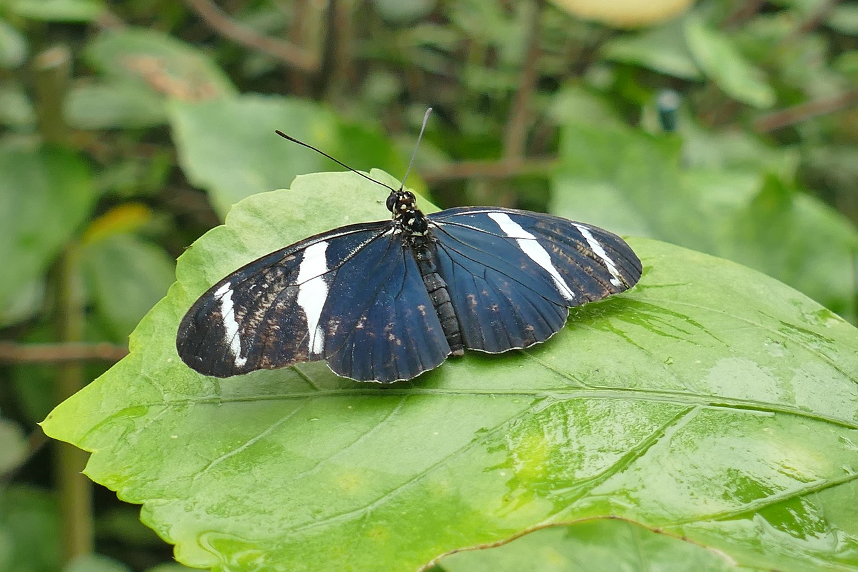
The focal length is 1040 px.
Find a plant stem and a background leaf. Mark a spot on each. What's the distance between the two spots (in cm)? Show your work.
Plant stem: at (64, 390), depth: about 27.8 cm
Background leaf: at (264, 147), depth: about 26.4 cm
Difference in the image plane: about 8.4 cm
Depth difference = 27.8 - 26.4 = 1.4 cm
Total distance = sqrt(difference in the image plane^2 + depth difference^2) = sqrt(8.4^2 + 1.4^2) = 8.5 cm
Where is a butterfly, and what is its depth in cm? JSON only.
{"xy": [406, 292], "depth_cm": 16.4}
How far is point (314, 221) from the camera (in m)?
0.168
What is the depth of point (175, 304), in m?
0.159
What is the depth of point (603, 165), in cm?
23.1
